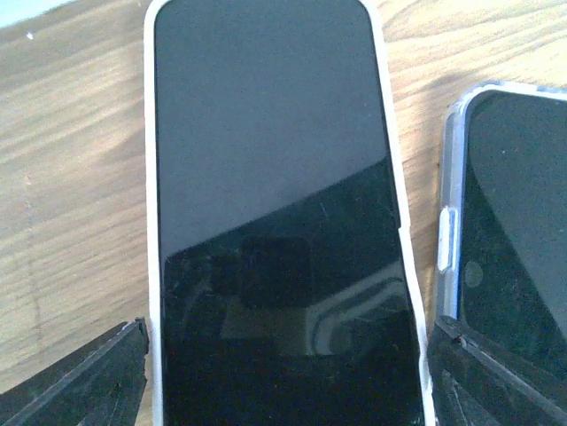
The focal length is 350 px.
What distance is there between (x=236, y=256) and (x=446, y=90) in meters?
0.091

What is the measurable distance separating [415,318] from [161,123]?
0.096 m

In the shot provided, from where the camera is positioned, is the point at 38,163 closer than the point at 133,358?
No

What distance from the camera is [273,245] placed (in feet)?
0.340

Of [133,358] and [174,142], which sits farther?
[174,142]

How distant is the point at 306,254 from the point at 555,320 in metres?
0.074

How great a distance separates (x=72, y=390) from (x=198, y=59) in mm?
97

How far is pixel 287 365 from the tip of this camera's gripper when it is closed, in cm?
0.8

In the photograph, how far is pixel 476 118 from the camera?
0.109 meters

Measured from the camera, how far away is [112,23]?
0.120 metres

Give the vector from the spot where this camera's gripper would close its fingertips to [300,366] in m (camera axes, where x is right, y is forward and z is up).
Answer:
(0.004, 0.003, -0.008)

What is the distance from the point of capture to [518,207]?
0.104 meters

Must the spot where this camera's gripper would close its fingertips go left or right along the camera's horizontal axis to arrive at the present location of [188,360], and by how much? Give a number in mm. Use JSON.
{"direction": "left", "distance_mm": 27}

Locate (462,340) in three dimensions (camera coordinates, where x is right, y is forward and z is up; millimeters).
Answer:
(39, 74, -27)

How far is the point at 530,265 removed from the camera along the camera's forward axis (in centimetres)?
10.2

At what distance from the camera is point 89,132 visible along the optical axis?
11.4cm

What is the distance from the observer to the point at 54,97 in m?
0.116

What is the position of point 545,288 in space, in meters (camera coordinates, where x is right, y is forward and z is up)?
(0.077, 0.101, -0.021)

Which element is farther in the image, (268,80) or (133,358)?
(268,80)

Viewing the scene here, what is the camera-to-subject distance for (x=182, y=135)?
0.355 feet

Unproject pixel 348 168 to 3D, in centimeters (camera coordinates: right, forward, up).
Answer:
(2.1, 10.8, 1.5)

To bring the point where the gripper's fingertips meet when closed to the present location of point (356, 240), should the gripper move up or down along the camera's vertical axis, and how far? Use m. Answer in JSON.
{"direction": "up", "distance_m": 0.027}

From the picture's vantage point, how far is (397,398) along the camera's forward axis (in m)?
0.097

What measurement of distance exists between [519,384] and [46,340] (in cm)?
12.2

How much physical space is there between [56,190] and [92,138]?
0.020 m
